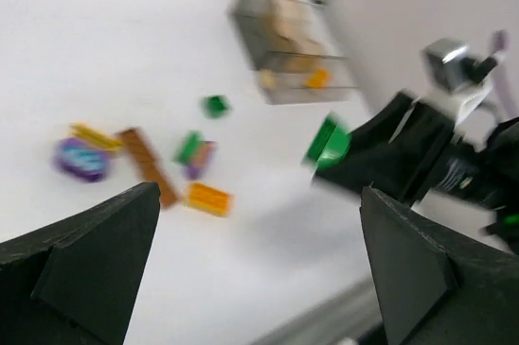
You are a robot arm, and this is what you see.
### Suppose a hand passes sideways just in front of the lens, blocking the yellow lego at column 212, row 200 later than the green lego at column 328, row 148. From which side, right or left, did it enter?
Right

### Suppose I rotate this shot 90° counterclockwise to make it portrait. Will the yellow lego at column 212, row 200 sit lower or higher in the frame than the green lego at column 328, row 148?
Lower

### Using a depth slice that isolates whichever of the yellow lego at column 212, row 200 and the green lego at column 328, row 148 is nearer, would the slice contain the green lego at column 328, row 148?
Yes

